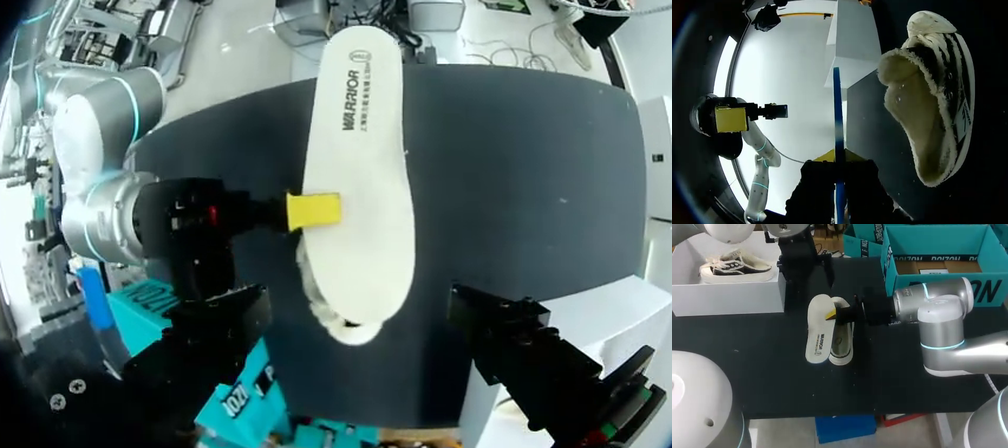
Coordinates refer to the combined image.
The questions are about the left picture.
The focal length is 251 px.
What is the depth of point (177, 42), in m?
1.153
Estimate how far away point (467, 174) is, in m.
0.314
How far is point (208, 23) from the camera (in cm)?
122.2
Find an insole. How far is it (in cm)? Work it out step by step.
Position in the image: (357, 161)
Edges: (304, 176), (406, 174)
Size in pixels = sqrt((406 - 304)^2 + (176 - 174)^2) = 102 px
Actual size ≈ 7.5 cm
Depth = focal length * actual size / size in pixels = 251 * 7.5 / 102 = 18.5 cm
